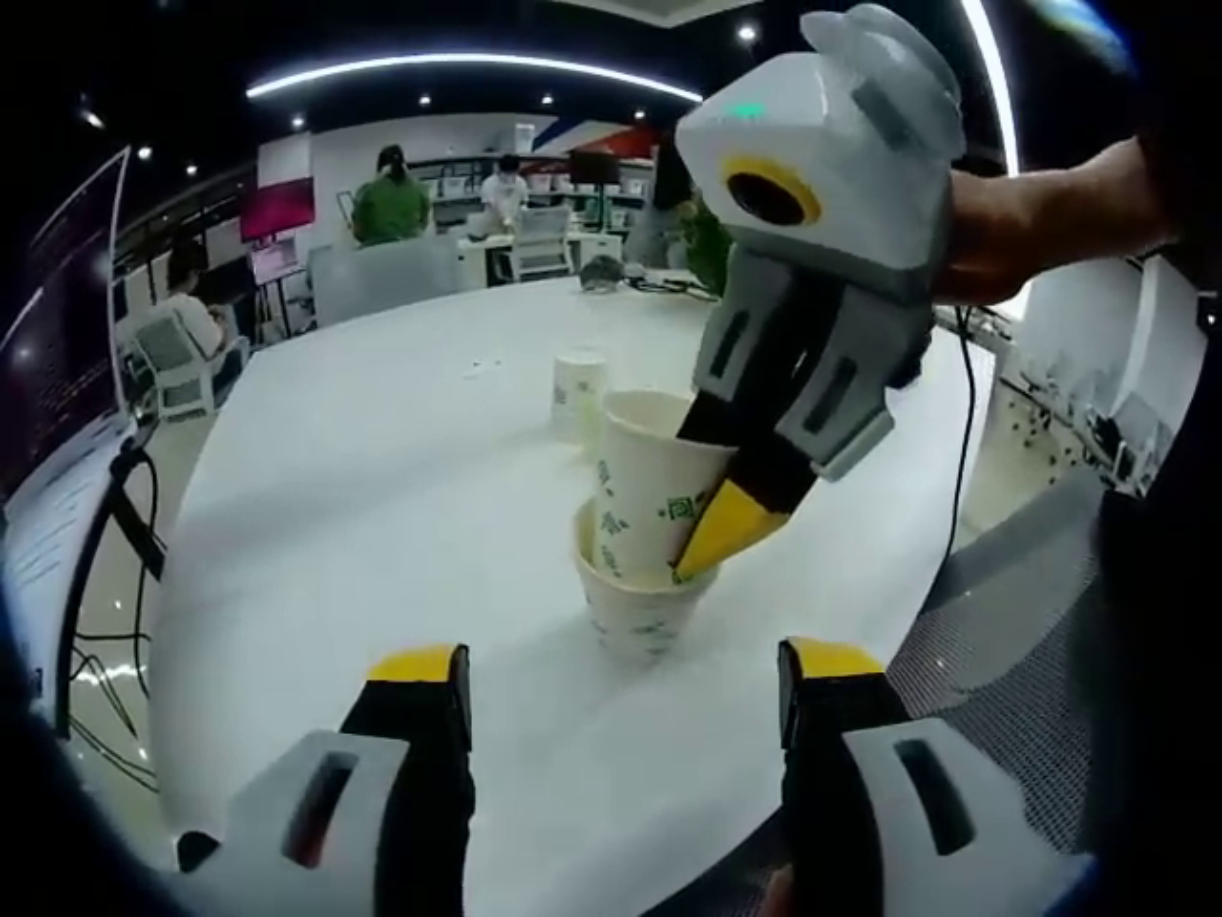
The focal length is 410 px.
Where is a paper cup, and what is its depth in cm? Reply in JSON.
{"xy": [655, 482], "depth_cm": 14.9}
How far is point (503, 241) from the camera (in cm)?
266.3
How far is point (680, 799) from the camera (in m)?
0.16
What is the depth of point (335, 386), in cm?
53.4
